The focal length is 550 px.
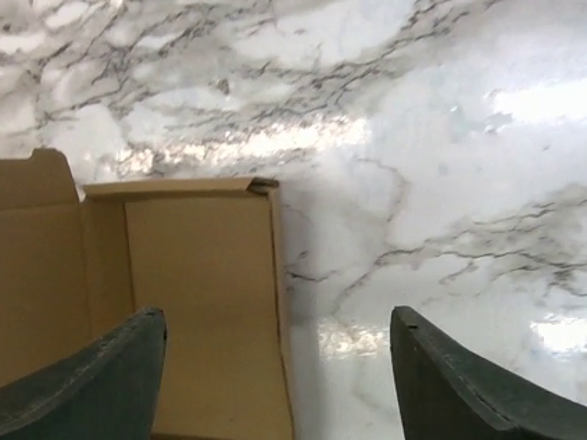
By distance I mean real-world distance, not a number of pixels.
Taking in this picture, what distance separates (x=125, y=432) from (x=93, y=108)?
0.18 m

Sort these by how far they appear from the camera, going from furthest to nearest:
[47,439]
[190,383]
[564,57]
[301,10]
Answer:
[190,383] > [301,10] > [564,57] > [47,439]

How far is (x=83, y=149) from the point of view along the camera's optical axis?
10.35 inches

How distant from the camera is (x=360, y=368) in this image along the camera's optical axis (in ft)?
0.77

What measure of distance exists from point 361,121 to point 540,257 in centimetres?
8.9

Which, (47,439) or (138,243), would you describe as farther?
(138,243)

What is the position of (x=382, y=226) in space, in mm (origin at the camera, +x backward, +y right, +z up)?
(-226, 37, -3)

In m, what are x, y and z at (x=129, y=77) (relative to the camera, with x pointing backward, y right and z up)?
(-0.253, -0.075, 0.065)

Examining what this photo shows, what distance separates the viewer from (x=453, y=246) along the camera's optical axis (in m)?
0.22

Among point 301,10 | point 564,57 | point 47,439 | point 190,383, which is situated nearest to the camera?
point 47,439

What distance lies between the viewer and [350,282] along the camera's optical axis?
232 mm

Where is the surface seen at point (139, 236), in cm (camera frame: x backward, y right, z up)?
(-25.7, -7.3, -0.8)

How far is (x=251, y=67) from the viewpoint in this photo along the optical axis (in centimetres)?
23.6

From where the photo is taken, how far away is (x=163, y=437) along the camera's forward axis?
26.4 cm

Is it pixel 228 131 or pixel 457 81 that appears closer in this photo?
pixel 457 81

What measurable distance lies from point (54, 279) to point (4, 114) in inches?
4.09

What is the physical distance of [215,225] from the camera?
9.67 inches

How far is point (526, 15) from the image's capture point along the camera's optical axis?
204 mm

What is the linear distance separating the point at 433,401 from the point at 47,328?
17.1 cm

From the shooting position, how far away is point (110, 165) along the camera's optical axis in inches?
10.23

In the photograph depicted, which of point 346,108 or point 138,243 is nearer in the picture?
point 346,108

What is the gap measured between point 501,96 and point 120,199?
0.17 m

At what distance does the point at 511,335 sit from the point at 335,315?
0.07 m
